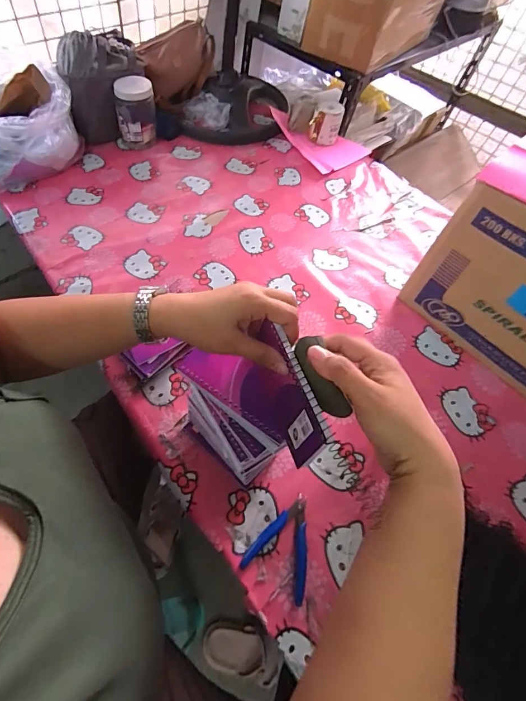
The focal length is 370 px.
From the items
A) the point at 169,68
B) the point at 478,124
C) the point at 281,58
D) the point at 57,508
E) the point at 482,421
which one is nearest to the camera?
the point at 57,508

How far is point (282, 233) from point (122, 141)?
521 mm

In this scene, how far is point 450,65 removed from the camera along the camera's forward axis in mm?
1476

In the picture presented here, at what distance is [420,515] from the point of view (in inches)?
11.74

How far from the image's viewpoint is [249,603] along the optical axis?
516mm

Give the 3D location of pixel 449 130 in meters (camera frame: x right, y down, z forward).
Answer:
(0.777, -0.960, 1.597)

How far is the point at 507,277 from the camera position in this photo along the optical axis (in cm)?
61.9

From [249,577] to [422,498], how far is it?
32.2cm

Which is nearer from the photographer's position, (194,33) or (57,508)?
(57,508)

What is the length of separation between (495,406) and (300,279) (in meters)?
0.404

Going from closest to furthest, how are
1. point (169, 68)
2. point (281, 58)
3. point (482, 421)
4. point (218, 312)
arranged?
point (218, 312)
point (482, 421)
point (169, 68)
point (281, 58)

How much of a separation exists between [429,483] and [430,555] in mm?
44

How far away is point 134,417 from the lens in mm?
602

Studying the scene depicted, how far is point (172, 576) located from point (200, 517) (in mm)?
709

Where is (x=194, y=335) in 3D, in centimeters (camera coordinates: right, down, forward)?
(-6.8, -1.9, 34.3)

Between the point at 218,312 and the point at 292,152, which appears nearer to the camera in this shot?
the point at 218,312

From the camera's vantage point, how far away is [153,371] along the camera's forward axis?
0.606m

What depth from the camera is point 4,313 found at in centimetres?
35.4

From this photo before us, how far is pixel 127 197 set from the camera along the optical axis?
838 millimetres

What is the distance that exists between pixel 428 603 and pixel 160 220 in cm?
78.7

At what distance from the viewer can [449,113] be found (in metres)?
1.589

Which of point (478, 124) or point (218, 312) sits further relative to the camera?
point (478, 124)

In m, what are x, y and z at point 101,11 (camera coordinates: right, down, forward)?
(-0.430, -0.901, 0.823)
